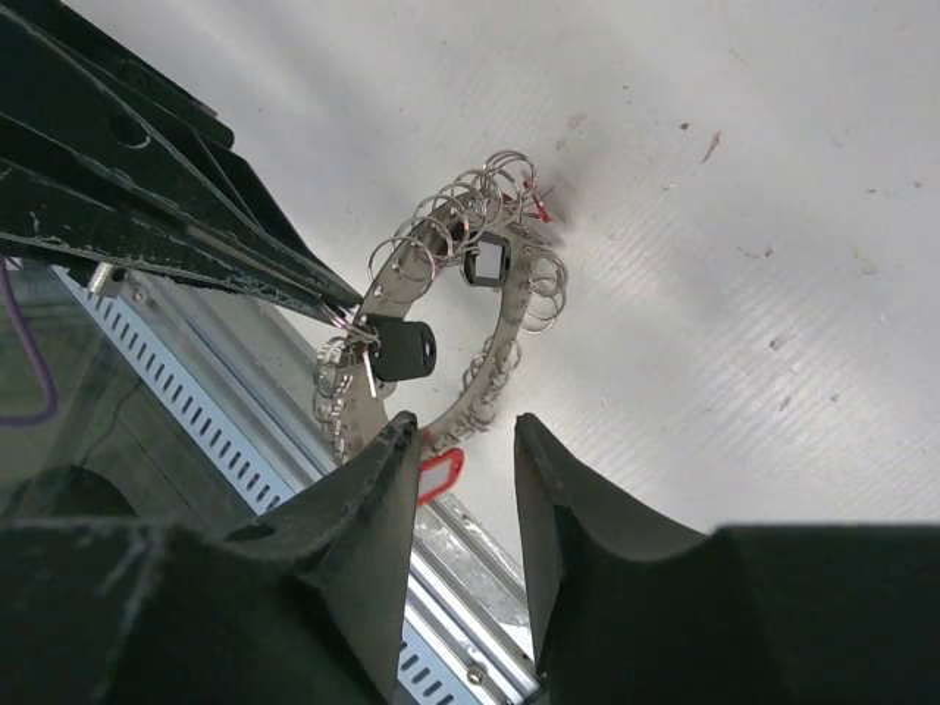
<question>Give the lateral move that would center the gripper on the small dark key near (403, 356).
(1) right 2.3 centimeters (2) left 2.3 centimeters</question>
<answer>(2) left 2.3 centimeters</answer>
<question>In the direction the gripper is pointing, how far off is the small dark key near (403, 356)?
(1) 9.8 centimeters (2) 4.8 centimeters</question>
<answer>(2) 4.8 centimeters</answer>
